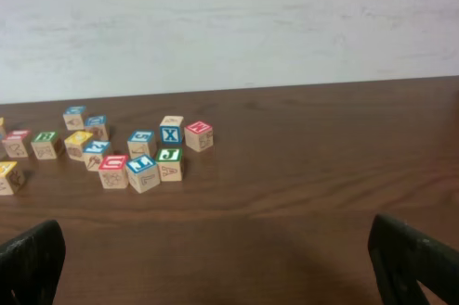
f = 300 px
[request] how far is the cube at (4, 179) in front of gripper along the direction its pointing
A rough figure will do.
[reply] 9 inches
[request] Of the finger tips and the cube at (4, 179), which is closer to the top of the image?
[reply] the cube at (4, 179)
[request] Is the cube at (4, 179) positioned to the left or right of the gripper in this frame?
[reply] left
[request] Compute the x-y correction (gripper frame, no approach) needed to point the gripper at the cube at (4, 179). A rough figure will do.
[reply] left 10 inches, down 5 inches
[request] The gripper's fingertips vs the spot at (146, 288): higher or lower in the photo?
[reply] higher
